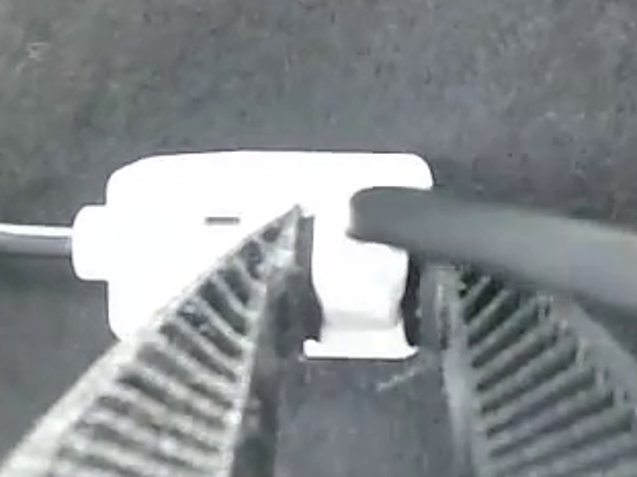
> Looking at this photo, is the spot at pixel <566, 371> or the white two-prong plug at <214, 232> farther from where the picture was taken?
The white two-prong plug at <214, 232>.
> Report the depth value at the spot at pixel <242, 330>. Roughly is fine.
4 in.
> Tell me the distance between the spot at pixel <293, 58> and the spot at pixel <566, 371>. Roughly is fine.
3 in.
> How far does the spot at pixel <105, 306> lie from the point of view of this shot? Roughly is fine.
6 in.
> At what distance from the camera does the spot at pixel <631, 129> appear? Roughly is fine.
5 in.
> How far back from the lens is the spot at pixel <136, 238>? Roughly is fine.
5 in.
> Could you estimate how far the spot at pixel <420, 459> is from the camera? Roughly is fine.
6 in.
